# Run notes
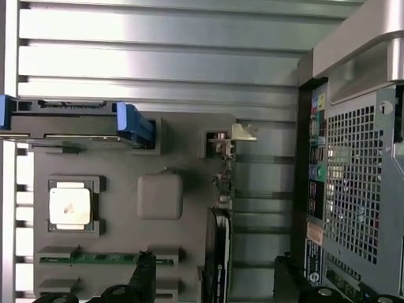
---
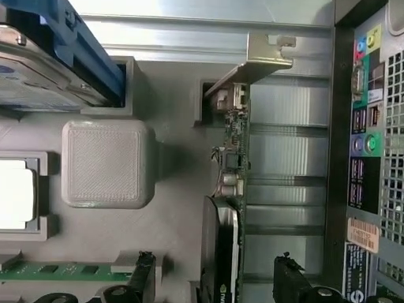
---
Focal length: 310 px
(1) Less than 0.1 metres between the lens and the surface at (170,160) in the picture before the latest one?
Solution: No.
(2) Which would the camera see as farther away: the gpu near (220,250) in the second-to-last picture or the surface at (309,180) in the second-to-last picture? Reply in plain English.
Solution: When the gpu near (220,250) in the second-to-last picture and the surface at (309,180) in the second-to-last picture are compared by camera distance, the farther is the surface at (309,180) in the second-to-last picture.
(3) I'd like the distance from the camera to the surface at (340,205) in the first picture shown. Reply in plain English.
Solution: Measured from the camera, the surface at (340,205) in the first picture shown is 0.265 metres away.
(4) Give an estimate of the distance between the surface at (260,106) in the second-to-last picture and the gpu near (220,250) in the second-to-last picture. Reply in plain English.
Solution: The gpu near (220,250) in the second-to-last picture lies at a distance from the surface at (260,106) in the second-to-last picture of about 0.168 metres.
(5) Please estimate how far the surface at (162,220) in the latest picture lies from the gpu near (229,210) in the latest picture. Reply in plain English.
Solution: The straight-line distance between the surface at (162,220) in the latest picture and the gpu near (229,210) in the latest picture is 0.088 metres.
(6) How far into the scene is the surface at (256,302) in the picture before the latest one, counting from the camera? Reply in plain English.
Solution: From the lens, the surface at (256,302) in the picture before the latest one is about 0.346 metres away.
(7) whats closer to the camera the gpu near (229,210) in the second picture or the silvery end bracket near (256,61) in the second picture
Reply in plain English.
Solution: Of the gpu near (229,210) in the second picture and the silvery end bracket near (256,61) in the second picture, the shallower in depth is the silvery end bracket.
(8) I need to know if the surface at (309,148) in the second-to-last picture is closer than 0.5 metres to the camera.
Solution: Yes.
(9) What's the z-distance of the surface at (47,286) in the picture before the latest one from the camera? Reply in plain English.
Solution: The estimated depth of the surface at (47,286) in the picture before the latest one from the camera is 0.311 metres.
